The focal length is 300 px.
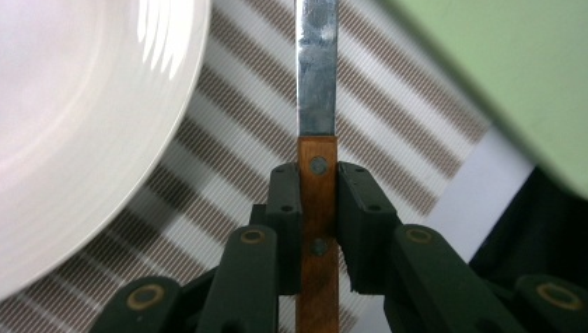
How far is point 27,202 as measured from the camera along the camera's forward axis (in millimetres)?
105

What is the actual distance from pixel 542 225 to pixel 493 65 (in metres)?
0.09

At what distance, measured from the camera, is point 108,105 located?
0.11m

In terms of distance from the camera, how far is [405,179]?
149 mm

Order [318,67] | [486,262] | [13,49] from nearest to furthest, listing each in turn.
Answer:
1. [318,67]
2. [13,49]
3. [486,262]

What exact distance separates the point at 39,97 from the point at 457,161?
18.9 centimetres

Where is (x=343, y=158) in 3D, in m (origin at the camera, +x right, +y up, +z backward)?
(0.023, 0.004, -0.144)

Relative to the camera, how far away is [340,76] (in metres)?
0.14

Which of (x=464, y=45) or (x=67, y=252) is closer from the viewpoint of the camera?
(x=67, y=252)

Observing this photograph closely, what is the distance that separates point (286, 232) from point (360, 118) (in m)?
0.09

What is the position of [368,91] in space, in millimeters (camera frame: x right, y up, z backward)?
(36, 36, -147)

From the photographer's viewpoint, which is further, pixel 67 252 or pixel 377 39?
pixel 377 39

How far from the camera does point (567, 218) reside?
163mm

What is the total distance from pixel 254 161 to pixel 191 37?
0.06m

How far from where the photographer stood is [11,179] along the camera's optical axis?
4.26 inches

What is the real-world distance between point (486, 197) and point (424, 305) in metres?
0.13

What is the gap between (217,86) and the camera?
0.443 feet

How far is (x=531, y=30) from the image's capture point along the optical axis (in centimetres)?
16.5

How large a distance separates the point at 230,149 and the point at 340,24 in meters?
0.08

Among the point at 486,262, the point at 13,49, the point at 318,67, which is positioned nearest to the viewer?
the point at 318,67

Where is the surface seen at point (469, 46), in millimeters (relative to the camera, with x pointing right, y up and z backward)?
(92, 63, -158)

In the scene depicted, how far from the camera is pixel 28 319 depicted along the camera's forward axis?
0.12 metres

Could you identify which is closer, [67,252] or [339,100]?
[67,252]
